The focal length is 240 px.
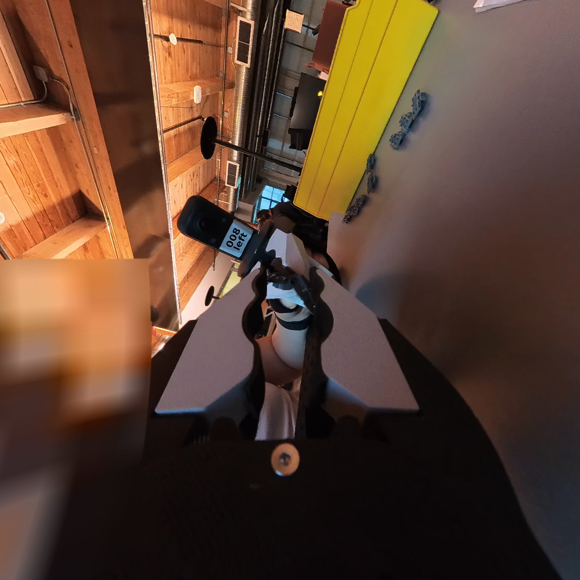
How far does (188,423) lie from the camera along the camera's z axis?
0.060 m

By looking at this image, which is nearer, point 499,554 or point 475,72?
point 499,554

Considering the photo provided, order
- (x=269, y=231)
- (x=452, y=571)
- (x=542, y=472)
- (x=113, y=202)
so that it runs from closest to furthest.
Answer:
(x=452, y=571)
(x=542, y=472)
(x=269, y=231)
(x=113, y=202)

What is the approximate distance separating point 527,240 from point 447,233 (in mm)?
54

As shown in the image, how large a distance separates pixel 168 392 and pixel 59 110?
142.73 inches

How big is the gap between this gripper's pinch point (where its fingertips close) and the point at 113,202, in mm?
3858

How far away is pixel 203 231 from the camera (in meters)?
0.266

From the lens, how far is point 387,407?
0.209 feet

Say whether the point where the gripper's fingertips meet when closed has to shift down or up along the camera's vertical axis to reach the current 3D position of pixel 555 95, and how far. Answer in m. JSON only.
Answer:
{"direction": "up", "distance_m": 0.071}

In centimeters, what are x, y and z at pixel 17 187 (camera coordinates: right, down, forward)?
(-263.3, -99.0, 235.0)

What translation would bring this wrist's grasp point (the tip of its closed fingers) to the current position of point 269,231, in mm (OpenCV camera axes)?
(-20, -49, 106)

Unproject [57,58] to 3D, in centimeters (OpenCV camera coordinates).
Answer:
(-207.8, -206.8, 217.3)

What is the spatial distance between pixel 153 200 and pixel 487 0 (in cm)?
410.6

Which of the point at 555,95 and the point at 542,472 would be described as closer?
the point at 542,472

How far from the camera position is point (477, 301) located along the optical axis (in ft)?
0.376

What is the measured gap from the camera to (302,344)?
16.28 inches

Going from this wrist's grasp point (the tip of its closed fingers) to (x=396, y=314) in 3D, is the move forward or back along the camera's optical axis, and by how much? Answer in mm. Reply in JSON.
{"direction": "forward", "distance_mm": 30}

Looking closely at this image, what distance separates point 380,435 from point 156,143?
13.367ft

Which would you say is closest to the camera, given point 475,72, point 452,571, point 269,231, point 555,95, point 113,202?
point 452,571

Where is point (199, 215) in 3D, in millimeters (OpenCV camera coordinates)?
(-95, -79, 257)

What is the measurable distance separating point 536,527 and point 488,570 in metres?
0.060

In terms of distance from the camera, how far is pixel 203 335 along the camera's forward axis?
0.284ft

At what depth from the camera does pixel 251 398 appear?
73 millimetres

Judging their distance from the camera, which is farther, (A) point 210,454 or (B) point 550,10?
(B) point 550,10

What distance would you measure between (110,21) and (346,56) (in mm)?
3486

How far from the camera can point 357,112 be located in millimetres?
346

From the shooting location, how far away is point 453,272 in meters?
0.136
